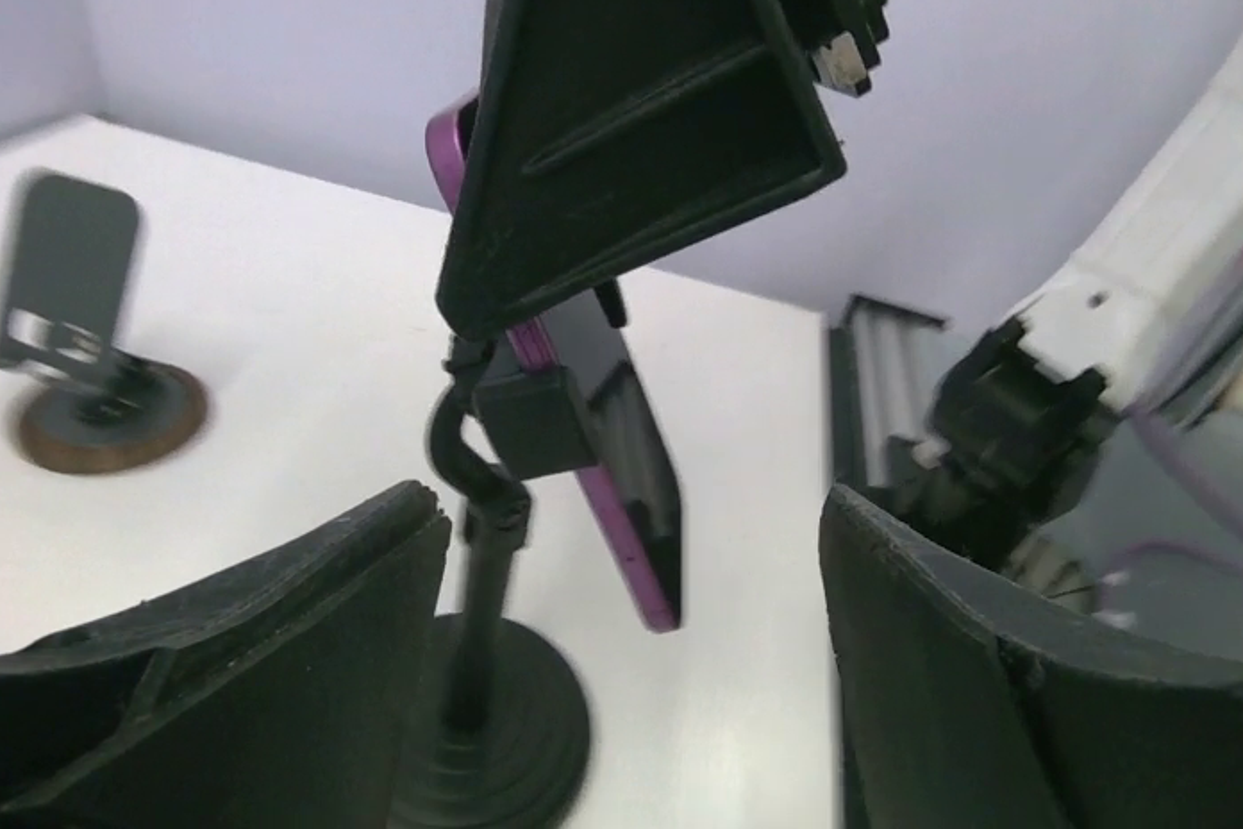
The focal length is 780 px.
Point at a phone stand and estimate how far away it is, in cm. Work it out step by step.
Location: (118, 410)
Opposite edges: (19, 206), (116, 470)
Size in the image = sqrt((116 - 19)**2 + (470 - 206)**2) = 281 px
Actual size ~ 13.6 cm
Depth = focal length * actual size / size in the image = 780 * 13.6 / 281 = 37.8 cm
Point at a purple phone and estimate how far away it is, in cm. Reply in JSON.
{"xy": [570, 338], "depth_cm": 17.6}
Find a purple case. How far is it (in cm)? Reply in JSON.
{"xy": [649, 551], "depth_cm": 19.7}
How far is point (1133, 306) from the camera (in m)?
0.360
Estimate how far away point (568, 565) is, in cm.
41.9
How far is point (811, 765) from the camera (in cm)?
35.7
